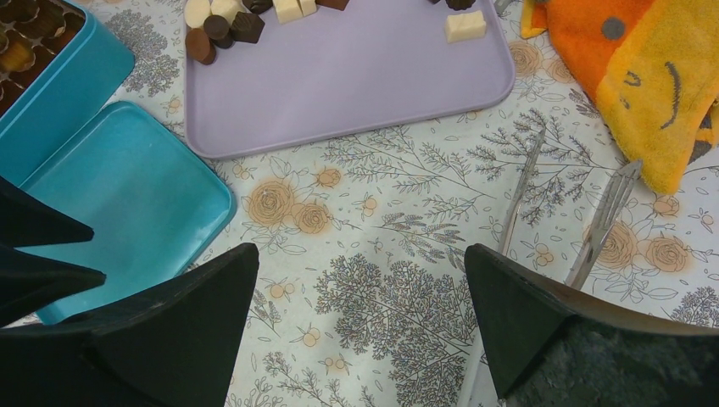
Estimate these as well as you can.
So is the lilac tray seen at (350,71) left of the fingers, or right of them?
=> left
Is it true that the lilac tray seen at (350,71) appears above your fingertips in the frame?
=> yes
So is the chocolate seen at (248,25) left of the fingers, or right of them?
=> left
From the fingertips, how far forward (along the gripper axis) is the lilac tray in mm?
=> approximately 244 millimeters
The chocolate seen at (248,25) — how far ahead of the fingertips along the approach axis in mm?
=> approximately 290 millimeters
